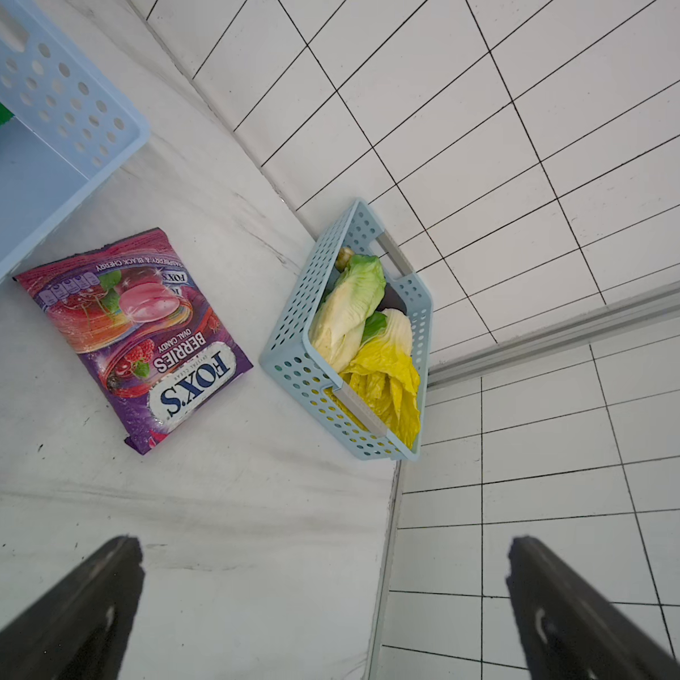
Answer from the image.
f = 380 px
the basket at [293, 362] left-right offset from the gripper axis: 3.6 centimetres left
forward reach from the fingertips to the basket at [293, 362]: 27.9 centimetres
